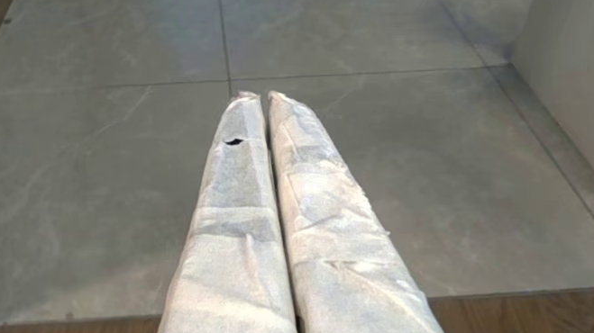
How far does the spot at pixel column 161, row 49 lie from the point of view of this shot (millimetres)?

1438 mm from the camera.

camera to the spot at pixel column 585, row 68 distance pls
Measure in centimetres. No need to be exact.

I'd estimate 121 cm.

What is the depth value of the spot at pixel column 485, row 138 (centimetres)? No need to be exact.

That's 126 cm.

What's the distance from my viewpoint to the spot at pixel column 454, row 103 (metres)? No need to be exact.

I'd say 1.34 m.

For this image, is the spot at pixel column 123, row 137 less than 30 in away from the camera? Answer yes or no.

No

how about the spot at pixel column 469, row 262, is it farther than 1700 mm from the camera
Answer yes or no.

No

